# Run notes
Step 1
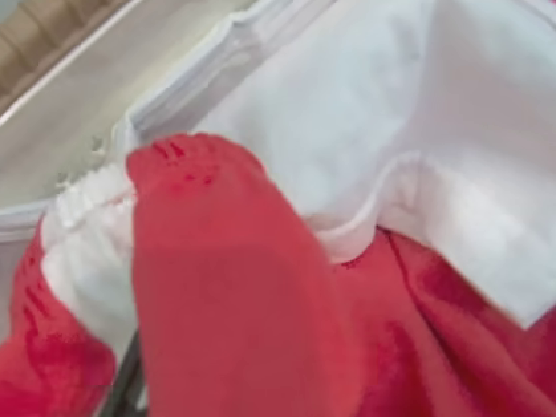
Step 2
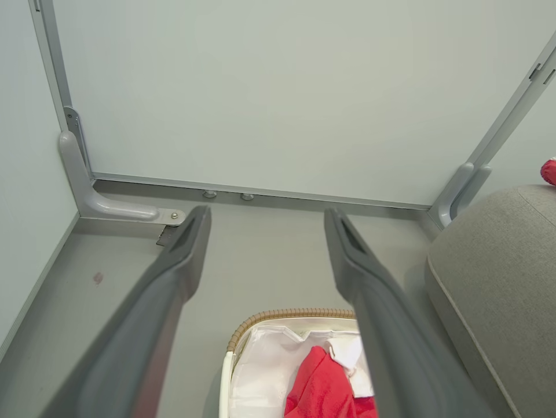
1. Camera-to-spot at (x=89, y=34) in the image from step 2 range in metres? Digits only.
0.448
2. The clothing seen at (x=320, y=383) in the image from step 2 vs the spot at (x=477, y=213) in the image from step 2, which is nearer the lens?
clothing seen at (x=320, y=383) in the image from step 2
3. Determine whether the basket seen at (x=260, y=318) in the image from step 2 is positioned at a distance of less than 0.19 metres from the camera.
No
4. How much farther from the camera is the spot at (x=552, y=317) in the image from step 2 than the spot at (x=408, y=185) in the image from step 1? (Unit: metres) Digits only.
0.223
